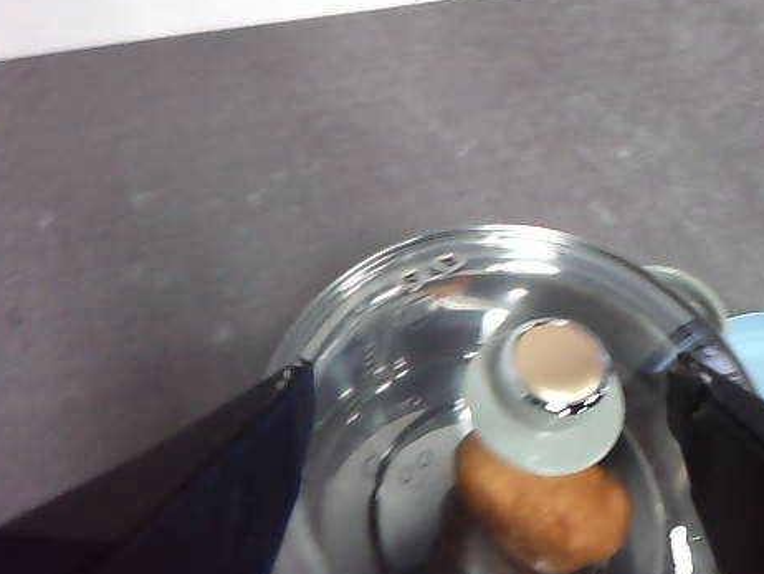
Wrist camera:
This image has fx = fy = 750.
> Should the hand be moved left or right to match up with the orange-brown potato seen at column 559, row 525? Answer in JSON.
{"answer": "right"}
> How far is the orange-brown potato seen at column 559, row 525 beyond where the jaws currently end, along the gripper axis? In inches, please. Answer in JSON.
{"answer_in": 6.5}
